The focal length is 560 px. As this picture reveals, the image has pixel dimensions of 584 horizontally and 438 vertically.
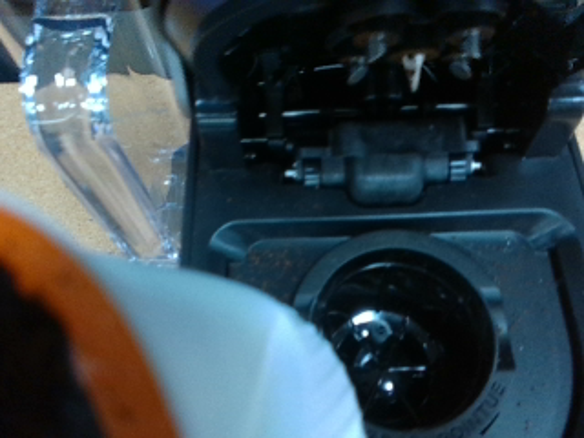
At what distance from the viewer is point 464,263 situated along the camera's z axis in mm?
154

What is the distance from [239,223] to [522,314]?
0.083 m

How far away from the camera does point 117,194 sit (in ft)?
0.722

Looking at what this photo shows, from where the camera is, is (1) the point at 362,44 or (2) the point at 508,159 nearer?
(1) the point at 362,44

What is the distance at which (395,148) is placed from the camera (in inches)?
5.35

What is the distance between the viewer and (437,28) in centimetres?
10.8

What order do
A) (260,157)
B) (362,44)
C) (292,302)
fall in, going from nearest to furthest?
(362,44)
(292,302)
(260,157)

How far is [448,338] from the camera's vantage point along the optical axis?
0.173 meters

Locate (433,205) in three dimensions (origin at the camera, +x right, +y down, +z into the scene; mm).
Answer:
(38, -4, 162)

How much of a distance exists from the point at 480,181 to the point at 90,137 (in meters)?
0.128

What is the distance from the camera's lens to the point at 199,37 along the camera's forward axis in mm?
107

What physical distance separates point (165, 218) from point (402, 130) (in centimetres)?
14.5

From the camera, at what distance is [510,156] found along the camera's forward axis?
169 millimetres

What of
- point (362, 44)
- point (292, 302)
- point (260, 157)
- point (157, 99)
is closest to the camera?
point (362, 44)

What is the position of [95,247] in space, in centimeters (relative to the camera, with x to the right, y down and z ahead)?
(-16.7, 2.3, 45.8)

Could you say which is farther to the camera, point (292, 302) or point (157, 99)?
point (157, 99)

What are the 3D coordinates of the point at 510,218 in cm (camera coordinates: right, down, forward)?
(6.0, 0.0, 16.3)

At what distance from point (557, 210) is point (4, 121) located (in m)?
0.507

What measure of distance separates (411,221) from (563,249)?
0.043 meters

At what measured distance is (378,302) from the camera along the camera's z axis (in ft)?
0.593

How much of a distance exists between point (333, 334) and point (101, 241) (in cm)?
32.9

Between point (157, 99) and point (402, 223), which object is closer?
point (402, 223)

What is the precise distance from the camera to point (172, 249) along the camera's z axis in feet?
0.881
